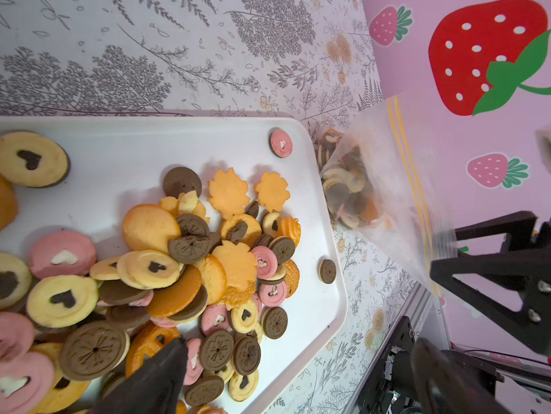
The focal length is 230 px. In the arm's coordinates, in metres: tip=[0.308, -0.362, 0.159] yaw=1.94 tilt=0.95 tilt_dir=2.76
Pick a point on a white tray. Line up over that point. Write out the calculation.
White tray: at (123, 153)
Where the gripper would land: (203, 307)
Gap right in the image: about -0.054 m
Gap up in the image: about 0.108 m
Image right, in the arm's axes = (cos(yaw), sin(yaw)) = (cos(1.94), sin(1.94)) = (-0.361, 0.933)
Image up, in the arm's axes = (-sin(yaw), cos(yaw)) = (-0.933, -0.361)
Move = gap right * image right + gap up * image up = -0.054 * (-0.361, 0.933) + 0.108 * (-0.933, -0.361) = (-0.081, -0.089) m
Goal = tip + move = (0.308, -0.362) + (-0.081, -0.089) = (0.227, -0.451) m
Length of the move = sqrt((-0.081)^2 + (-0.089)^2) = 0.120 m
Lined up before the move (within 0.02 m)? 0.120 >= 0.02, so no
